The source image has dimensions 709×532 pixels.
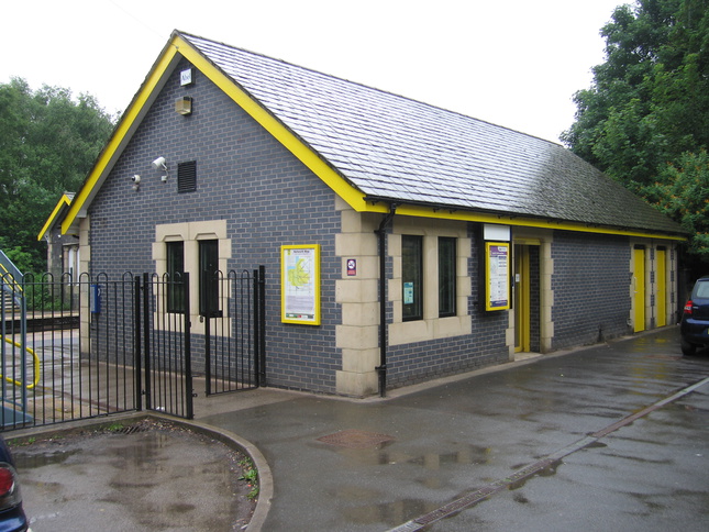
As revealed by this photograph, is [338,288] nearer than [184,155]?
Yes

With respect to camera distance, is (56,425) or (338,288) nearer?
(56,425)

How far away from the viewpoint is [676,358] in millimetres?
13555

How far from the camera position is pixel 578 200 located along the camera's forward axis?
1645 cm

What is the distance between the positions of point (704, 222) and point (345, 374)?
1659 cm

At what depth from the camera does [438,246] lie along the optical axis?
11203 mm

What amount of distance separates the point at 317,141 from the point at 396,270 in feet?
7.75

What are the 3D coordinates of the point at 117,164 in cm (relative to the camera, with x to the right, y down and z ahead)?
(-503, -216, 1378)

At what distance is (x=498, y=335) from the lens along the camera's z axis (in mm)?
12695

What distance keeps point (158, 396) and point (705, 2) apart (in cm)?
2629

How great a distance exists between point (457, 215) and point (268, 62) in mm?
5494

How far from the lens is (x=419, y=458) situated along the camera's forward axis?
6.60 meters

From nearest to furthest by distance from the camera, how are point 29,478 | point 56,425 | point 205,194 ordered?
point 29,478 < point 56,425 < point 205,194

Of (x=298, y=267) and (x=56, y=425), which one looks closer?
(x=56, y=425)

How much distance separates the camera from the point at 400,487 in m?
5.76

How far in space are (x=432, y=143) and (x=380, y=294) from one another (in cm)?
502

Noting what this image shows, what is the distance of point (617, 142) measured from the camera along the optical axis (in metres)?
25.2

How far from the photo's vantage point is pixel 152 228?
42.9ft

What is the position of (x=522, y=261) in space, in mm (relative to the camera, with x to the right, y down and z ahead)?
(3748, -110, 14484)

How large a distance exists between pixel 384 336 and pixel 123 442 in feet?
12.8

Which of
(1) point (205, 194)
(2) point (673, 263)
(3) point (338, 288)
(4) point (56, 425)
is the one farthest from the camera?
(2) point (673, 263)

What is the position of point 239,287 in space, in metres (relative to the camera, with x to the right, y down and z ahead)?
(-1.99, 0.37, 11.22)

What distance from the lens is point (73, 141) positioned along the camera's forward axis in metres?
46.3
